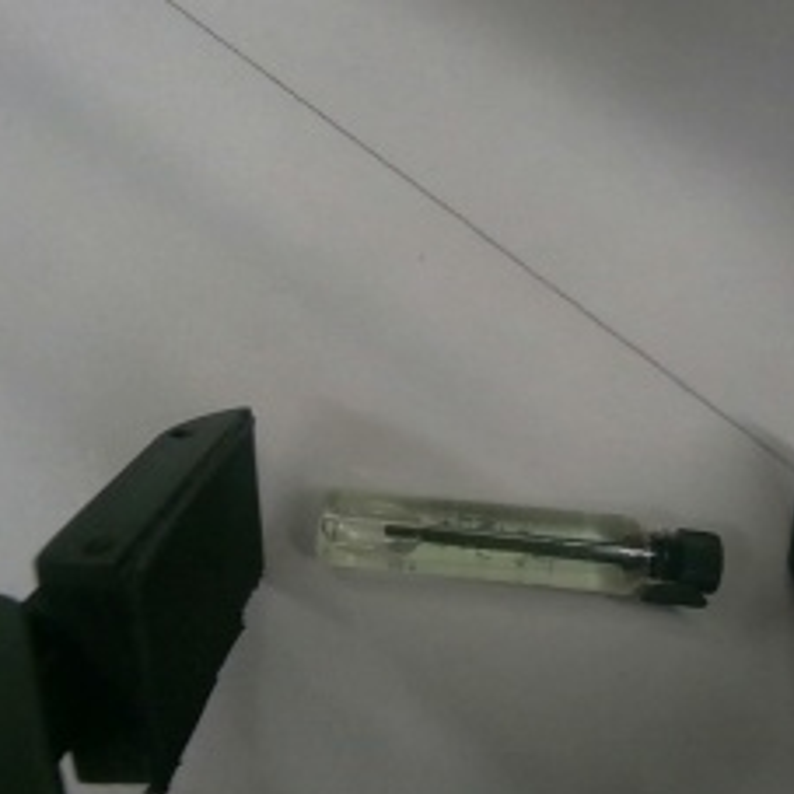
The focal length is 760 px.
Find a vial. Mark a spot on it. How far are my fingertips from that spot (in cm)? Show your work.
Where the fingertips would meet: at (517, 463), depth ~ 11.2 cm
Vial: at (470, 540), depth ~ 10.0 cm
Forward = object depth - fingertip depth = 10.0 - 11.2 = -1.2 cm
Right of the fingertips ~ -0.7 cm
Down from the fingertips ~ 0.9 cm
Total distance = sqrt(forward**2 + right**2 + down**2) = sqrt((-1.2)**2 + (-0.7)**2 + 0.9**2) = 1.7 cm
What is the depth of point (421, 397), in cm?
11.1
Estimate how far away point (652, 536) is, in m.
0.098
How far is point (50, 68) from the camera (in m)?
0.123
